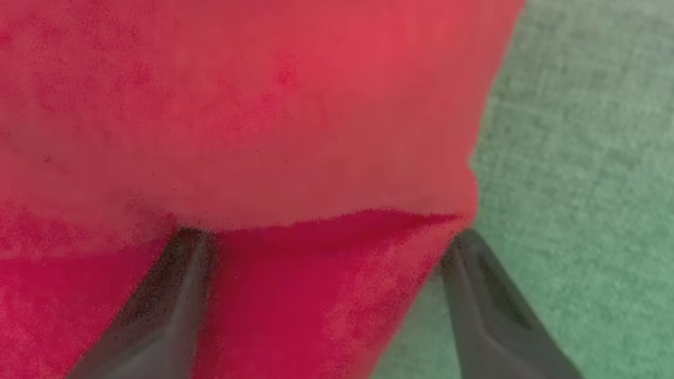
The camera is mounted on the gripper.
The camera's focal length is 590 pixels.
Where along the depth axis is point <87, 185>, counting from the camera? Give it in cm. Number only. 9.5
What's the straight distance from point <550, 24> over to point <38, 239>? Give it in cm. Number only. 9.0
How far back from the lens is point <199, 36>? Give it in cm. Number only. 8.4
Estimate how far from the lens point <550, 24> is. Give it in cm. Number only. 8.6
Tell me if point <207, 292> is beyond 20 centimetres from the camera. no
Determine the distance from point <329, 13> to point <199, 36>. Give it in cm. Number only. 1.9
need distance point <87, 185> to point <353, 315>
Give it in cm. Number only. 4.8
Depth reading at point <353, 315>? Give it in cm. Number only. 9.6
